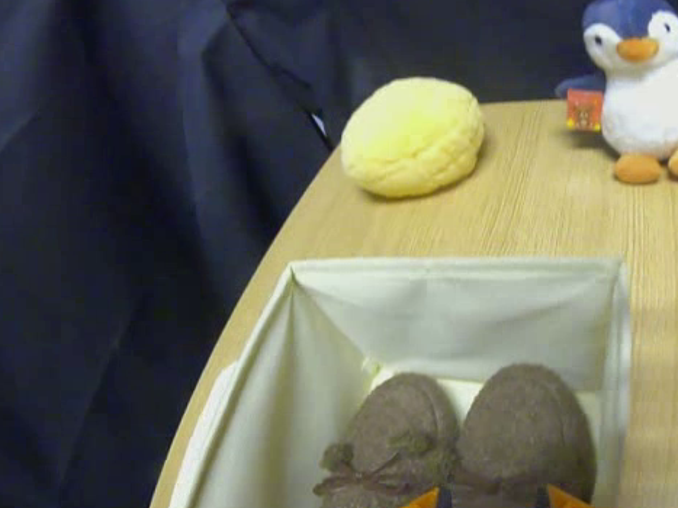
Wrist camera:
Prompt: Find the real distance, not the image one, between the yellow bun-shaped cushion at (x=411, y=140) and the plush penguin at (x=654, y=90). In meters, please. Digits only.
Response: 0.263

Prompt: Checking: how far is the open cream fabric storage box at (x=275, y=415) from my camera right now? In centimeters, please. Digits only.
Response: 27.9

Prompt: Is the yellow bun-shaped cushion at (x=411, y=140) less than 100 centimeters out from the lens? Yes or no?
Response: Yes.

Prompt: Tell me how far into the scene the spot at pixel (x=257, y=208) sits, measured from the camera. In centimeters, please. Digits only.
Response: 110.6

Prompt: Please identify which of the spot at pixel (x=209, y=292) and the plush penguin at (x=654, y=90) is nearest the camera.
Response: plush penguin at (x=654, y=90)

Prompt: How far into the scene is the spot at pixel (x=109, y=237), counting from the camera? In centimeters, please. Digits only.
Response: 86.0

